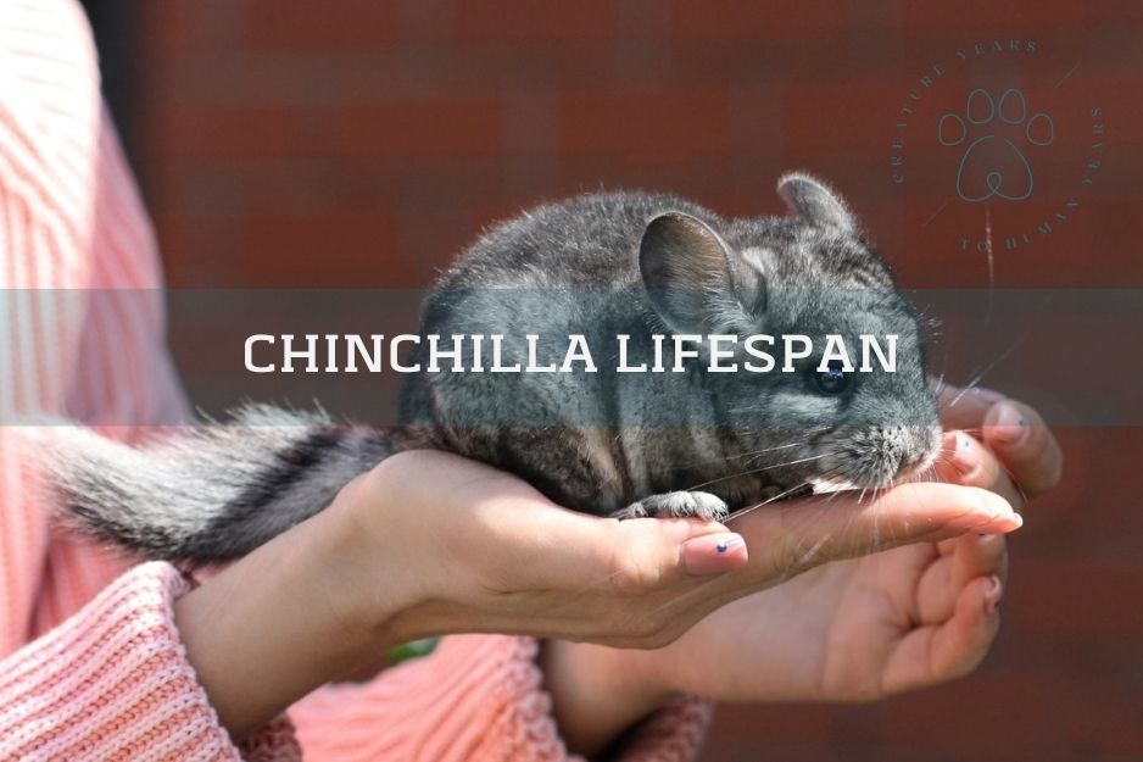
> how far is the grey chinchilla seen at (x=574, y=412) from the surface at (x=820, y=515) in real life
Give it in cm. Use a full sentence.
The grey chinchilla seen at (x=574, y=412) lies at a distance from the surface at (x=820, y=515) of about 7.7 centimeters.
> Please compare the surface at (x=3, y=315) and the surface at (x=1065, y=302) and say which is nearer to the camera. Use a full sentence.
In the depth comparison of the surface at (x=3, y=315) and the surface at (x=1065, y=302), the closer one is the surface at (x=3, y=315).
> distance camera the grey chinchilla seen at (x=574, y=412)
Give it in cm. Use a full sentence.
Looking through the camera, the grey chinchilla seen at (x=574, y=412) is about 62.5 centimeters away.
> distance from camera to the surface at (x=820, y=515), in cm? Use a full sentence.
Seen from the camera, the surface at (x=820, y=515) lies at a depth of 59.2 centimeters.
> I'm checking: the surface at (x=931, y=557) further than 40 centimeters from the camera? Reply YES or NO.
YES
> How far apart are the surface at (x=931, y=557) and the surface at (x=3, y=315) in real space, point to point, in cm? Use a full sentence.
The estimated distance from the surface at (x=3, y=315) to the surface at (x=931, y=557) is 30.0 centimeters.
